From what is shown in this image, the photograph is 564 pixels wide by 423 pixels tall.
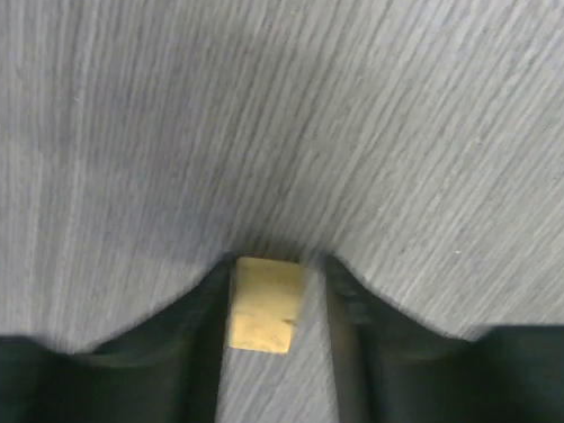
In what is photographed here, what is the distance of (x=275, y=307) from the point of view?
5.35 inches

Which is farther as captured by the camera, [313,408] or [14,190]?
[313,408]

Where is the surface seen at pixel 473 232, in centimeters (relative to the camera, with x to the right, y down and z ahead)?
(6.3, 0.7, 14.3)

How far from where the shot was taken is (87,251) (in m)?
0.152

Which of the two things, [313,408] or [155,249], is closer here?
[155,249]

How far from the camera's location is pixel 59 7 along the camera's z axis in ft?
0.361

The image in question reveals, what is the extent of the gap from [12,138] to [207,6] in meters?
0.071

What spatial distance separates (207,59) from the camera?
0.116m

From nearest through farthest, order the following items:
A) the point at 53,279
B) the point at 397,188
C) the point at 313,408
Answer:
1. the point at 397,188
2. the point at 53,279
3. the point at 313,408

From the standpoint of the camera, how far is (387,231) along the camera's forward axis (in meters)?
0.144

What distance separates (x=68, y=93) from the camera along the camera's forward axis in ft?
0.401

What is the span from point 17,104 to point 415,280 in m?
0.137

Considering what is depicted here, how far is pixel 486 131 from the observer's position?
124mm

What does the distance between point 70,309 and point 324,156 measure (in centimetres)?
11.3

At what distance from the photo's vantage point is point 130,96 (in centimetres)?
12.2

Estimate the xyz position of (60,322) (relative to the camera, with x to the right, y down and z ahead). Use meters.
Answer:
(-0.086, 0.043, 0.172)

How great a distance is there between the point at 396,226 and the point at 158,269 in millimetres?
83

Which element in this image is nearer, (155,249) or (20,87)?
(20,87)

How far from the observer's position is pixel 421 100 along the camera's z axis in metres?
0.120

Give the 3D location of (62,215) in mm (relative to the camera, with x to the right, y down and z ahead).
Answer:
(-71, 1, 145)

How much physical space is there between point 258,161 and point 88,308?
9.1cm

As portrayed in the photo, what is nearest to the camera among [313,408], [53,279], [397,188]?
[397,188]
